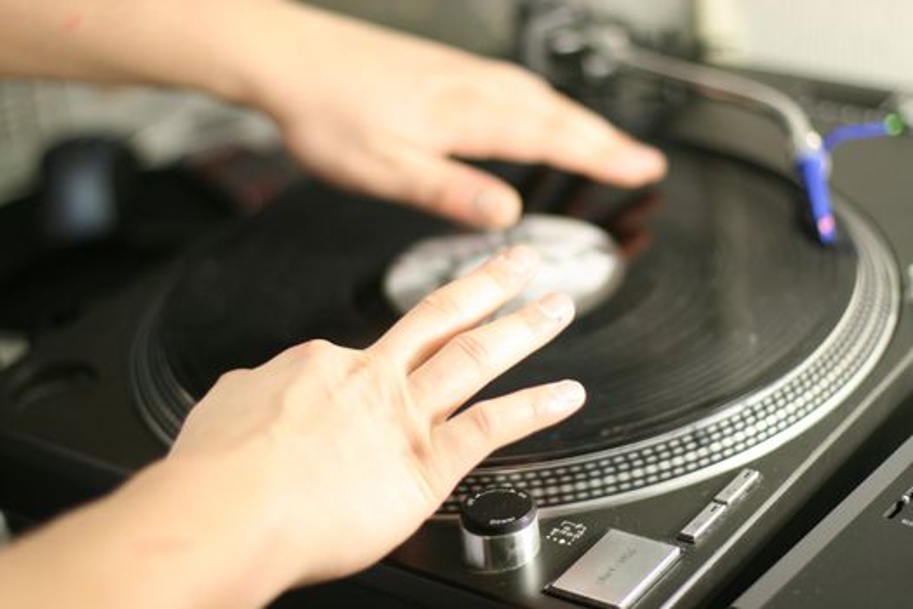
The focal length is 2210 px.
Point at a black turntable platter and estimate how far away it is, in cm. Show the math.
Pixel: (625, 352)
Edge pixels: (150, 315), (886, 321)
Span in pixels = √((886 − 150)² + (321 − 315)²) = 736 px
True span ≈ 31.6 cm
Distance from the camera = focal length × true span ÷ span in pixels = 2210 × 31.6 ÷ 736 = 94.9 cm
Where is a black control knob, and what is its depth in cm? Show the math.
Pixel: (499, 529)
Edge pixels: (487, 571), (510, 489)
Span in pixels = √((510 − 487)² + (571 − 489)²) = 85 px
True span ≈ 3.1 cm
Distance from the camera = focal length × true span ÷ span in pixels = 2210 × 3.1 ÷ 85 = 80.6 cm
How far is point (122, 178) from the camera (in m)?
1.185
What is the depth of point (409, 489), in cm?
79.0
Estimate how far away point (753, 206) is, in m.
1.004
